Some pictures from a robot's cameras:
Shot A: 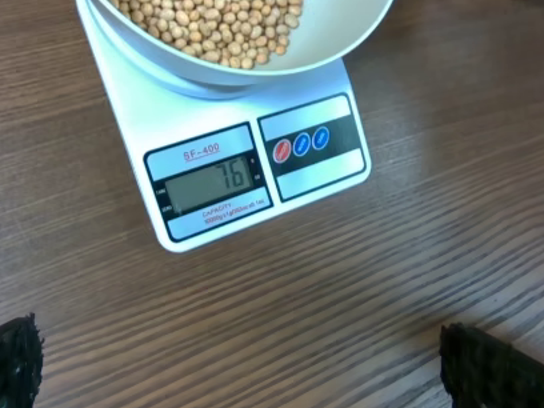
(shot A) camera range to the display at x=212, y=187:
10.1 in
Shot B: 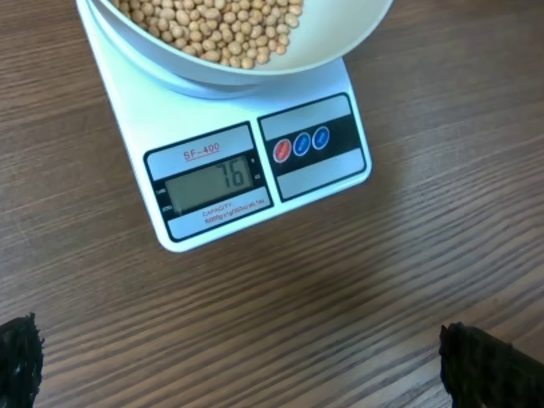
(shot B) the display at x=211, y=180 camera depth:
10.1 in
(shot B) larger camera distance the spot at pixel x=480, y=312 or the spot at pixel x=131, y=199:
the spot at pixel x=480, y=312
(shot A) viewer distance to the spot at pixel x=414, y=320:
12.6 in
